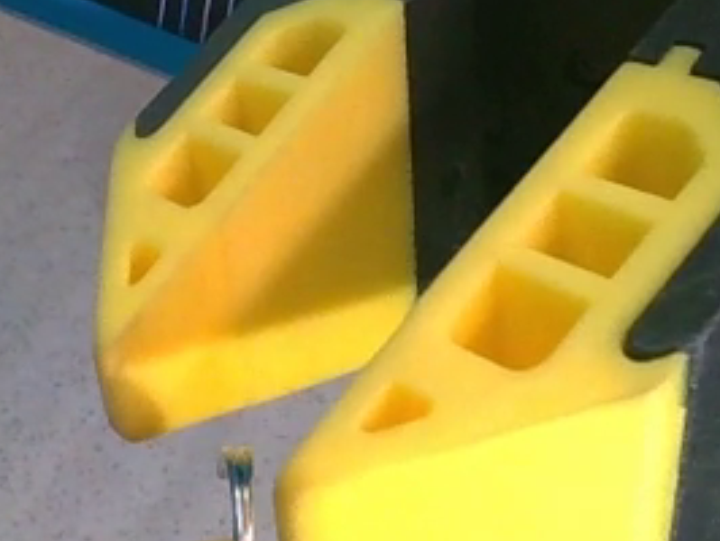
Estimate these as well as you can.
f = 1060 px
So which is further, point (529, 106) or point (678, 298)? Probably point (529, 106).
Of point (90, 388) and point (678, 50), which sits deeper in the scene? It would be point (90, 388).
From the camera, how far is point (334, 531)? About 9.9 cm.
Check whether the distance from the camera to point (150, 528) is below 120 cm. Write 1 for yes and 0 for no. 1
